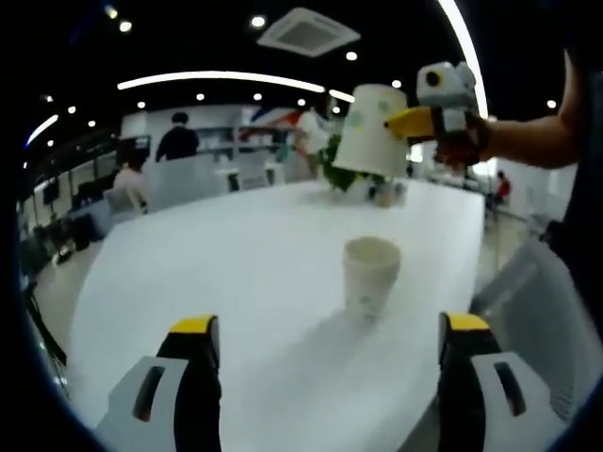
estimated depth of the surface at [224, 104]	13.1 ft
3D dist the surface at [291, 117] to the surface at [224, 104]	6.8 ft
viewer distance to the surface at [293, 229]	1.9 ft
